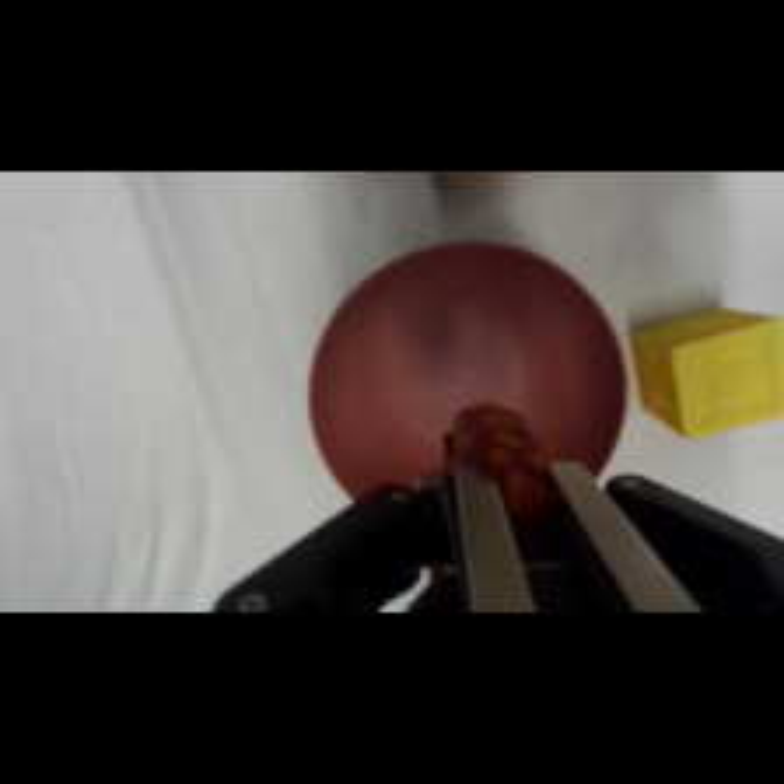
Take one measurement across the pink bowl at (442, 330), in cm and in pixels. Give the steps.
Actual size: about 16.7 cm
Edge pixels: (312, 380), (618, 349)
Apparent size = sqrt((618 - 312)^2 + (380 - 349)^2) = 308 px
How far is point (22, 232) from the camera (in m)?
0.283
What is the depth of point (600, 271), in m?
0.264
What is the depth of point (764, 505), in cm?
29.8
